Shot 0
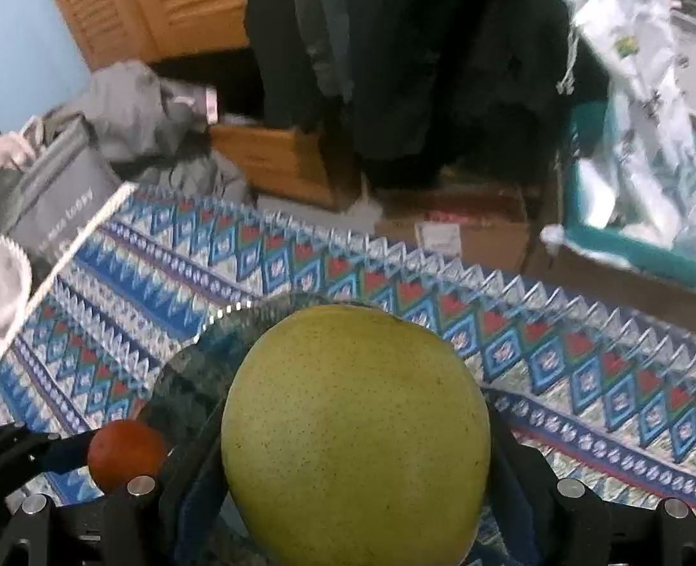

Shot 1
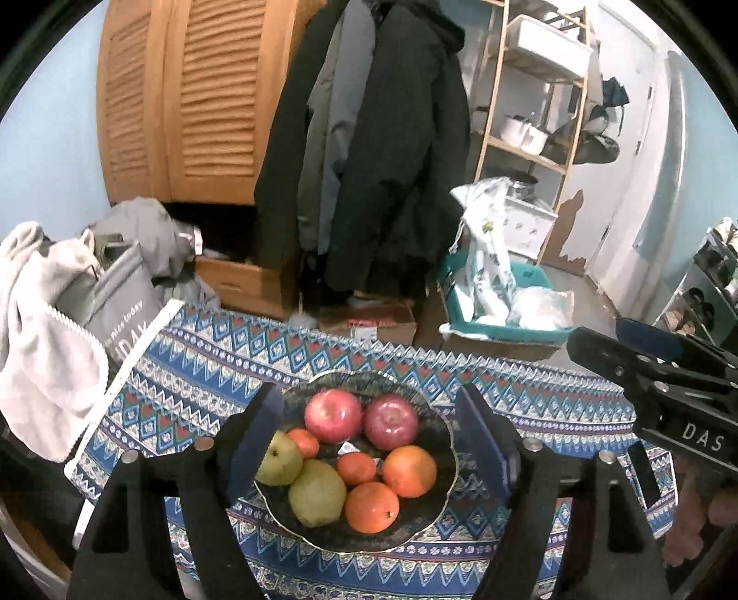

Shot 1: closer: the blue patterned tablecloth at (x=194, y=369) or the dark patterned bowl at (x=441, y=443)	the dark patterned bowl
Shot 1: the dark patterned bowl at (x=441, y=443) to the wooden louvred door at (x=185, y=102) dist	0.914 m
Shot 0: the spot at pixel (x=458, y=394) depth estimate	0.084 m
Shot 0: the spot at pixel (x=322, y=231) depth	0.366 m
